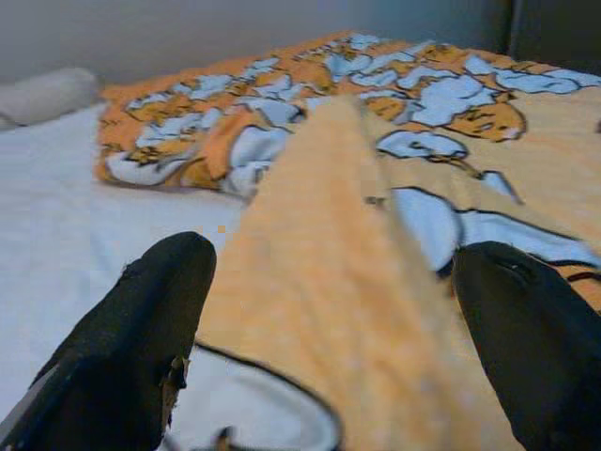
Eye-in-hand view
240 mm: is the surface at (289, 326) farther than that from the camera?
Yep.
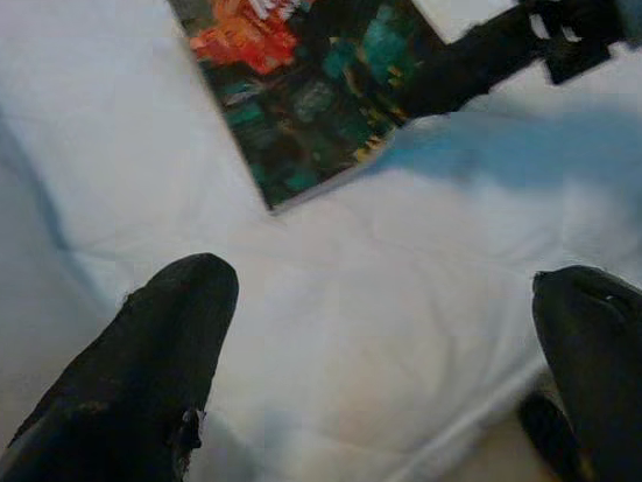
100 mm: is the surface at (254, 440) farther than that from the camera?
Yep.
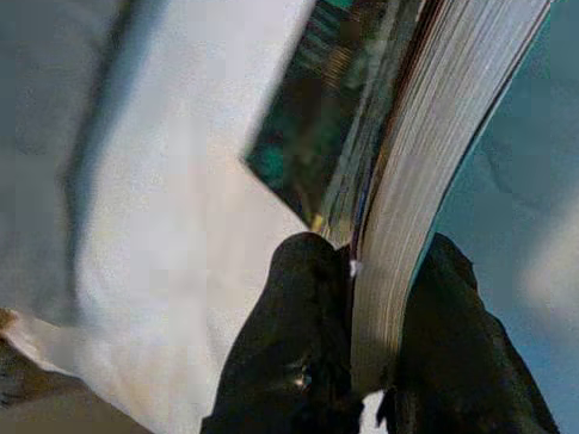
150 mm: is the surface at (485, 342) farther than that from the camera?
Nope.
